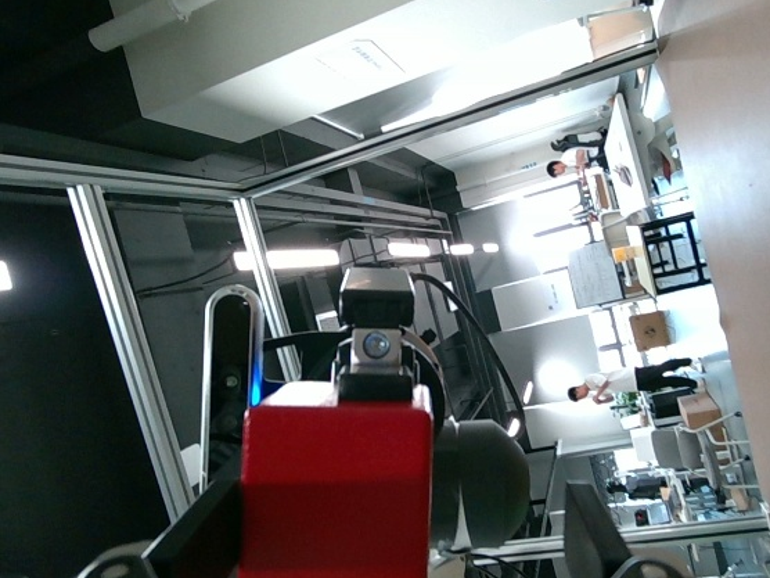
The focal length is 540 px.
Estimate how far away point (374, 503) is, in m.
0.14
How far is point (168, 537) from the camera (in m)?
0.12
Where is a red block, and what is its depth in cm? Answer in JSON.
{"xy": [337, 477], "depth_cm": 14.2}
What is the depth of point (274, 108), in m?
3.47
